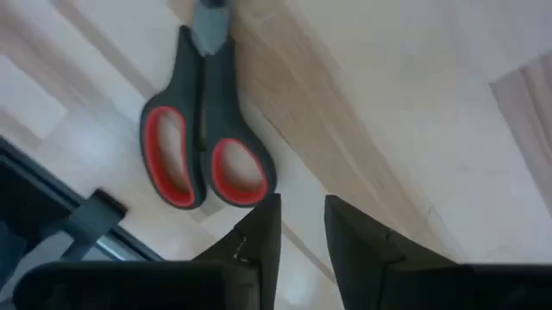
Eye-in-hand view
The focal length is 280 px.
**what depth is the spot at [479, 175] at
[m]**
Maybe 0.140 m.

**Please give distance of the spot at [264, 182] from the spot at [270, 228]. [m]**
Estimated: 0.080 m.

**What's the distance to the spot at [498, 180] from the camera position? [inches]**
Close to 5.5 in.

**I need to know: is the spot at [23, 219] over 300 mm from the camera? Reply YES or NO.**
NO

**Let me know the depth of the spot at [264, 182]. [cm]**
Approximately 15.4 cm.

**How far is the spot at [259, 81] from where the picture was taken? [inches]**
5.1 in.

